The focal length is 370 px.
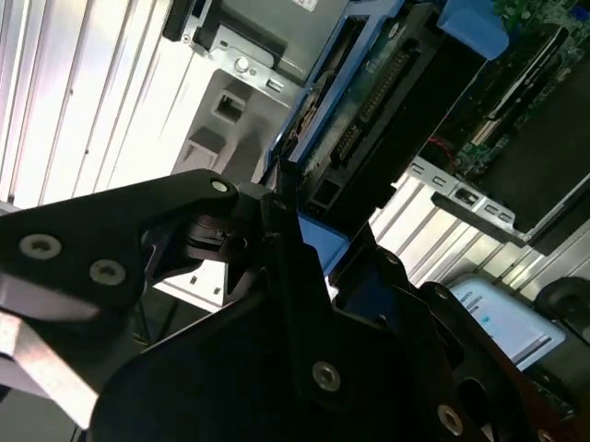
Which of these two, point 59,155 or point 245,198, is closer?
point 245,198

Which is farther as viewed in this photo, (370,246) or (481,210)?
(481,210)

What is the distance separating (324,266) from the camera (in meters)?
0.134

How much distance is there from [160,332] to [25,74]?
128.4 centimetres

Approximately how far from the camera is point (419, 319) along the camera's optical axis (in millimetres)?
92

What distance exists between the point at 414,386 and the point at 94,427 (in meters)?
0.056

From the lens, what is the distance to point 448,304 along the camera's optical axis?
0.114 metres

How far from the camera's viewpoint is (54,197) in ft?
1.678

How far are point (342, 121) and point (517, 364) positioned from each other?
2.123ft

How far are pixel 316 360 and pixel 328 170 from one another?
0.247ft

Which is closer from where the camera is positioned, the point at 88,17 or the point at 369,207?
the point at 369,207

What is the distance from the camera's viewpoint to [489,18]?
9.8 cm

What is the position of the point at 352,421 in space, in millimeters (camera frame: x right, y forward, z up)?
(10, 62, -34)

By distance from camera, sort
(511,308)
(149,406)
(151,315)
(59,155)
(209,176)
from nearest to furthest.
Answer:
(149,406) → (209,176) → (59,155) → (511,308) → (151,315)

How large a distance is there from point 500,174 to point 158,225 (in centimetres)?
42.5

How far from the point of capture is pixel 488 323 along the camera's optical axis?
1.808 feet

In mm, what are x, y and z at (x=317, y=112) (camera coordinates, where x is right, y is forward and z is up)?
(11, 163, 48)

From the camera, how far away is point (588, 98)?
0.342m

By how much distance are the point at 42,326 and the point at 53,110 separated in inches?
19.30

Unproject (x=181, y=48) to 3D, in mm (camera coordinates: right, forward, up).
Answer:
(-127, 411, 194)

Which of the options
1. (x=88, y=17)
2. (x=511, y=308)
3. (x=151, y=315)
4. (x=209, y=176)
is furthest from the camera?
(x=151, y=315)

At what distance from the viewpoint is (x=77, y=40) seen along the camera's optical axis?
16.20 inches

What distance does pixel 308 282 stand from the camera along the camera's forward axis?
84 millimetres
